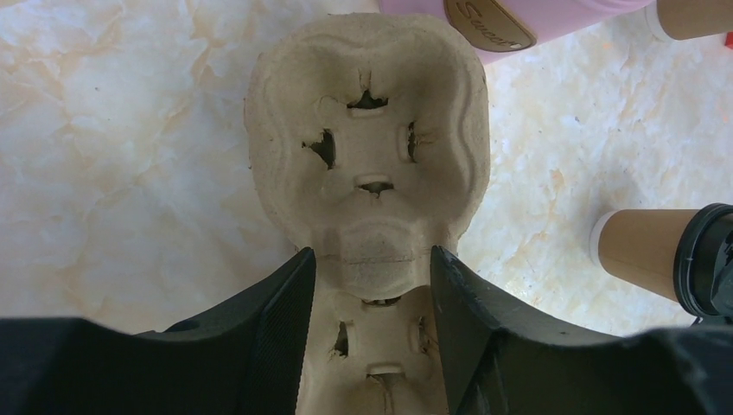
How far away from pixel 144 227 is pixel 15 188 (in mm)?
66

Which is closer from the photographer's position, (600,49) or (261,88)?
(261,88)

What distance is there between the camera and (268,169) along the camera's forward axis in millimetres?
166

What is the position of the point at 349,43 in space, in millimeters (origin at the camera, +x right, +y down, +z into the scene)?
(-10, -71, 162)

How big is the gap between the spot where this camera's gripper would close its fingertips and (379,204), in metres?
0.042

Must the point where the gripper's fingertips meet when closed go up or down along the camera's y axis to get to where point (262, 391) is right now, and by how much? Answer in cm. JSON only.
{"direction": "down", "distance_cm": 1.8}

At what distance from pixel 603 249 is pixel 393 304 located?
0.246 meters

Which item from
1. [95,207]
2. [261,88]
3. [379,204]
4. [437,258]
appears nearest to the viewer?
[437,258]

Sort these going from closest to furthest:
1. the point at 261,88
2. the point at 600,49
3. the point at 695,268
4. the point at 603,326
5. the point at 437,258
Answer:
the point at 437,258
the point at 261,88
the point at 695,268
the point at 600,49
the point at 603,326

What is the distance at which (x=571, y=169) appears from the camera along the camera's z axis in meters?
0.343

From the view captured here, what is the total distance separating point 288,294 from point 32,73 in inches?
8.42

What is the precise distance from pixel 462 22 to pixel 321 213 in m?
0.130

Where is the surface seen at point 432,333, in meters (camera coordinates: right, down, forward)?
(0.033, 0.070, 0.208)

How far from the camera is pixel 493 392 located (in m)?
0.071

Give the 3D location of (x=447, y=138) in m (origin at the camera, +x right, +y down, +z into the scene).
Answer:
(0.033, -0.031, 0.167)

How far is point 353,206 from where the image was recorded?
0.610ft

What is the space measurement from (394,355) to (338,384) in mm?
35

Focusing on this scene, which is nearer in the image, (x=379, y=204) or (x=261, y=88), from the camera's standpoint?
(x=261, y=88)

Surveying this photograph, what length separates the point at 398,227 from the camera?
0.166m

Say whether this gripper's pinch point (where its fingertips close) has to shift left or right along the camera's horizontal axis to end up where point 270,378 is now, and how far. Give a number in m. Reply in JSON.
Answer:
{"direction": "left", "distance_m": 0.022}

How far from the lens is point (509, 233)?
1.066 ft

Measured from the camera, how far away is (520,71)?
31.1 centimetres

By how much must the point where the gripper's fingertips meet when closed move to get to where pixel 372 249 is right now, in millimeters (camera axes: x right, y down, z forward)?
(0, -1, 17)

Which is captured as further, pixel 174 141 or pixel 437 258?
pixel 174 141

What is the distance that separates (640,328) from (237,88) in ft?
1.512

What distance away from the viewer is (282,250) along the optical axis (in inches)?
10.11

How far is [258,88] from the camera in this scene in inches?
6.41
